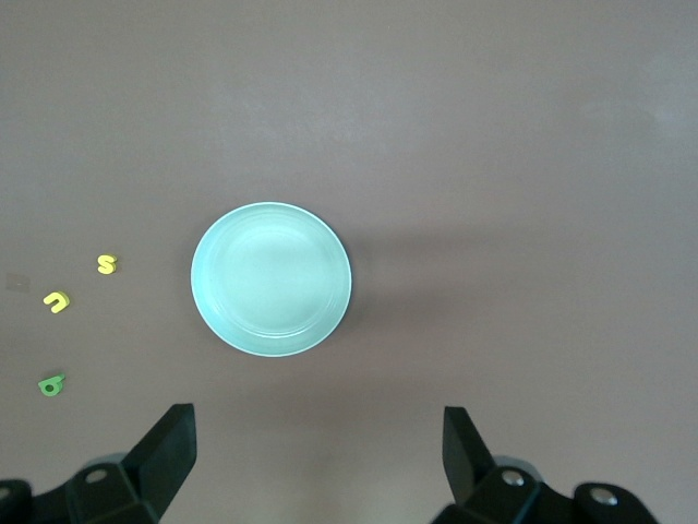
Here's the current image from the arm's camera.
Give your best guess for how wide the blue plate at pixel [269, 266] is.
=> 19.9 centimetres
